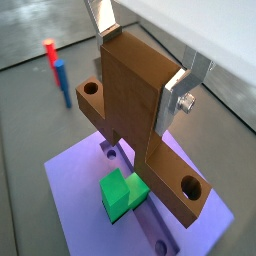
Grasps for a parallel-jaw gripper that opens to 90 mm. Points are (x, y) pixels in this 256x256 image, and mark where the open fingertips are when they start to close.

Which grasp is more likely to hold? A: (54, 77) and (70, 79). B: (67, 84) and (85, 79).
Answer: A

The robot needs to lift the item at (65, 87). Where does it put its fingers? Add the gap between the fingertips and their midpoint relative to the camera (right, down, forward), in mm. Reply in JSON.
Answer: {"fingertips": [[53, 81], [71, 75]], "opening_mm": 42, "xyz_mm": [-146, -89, 364]}

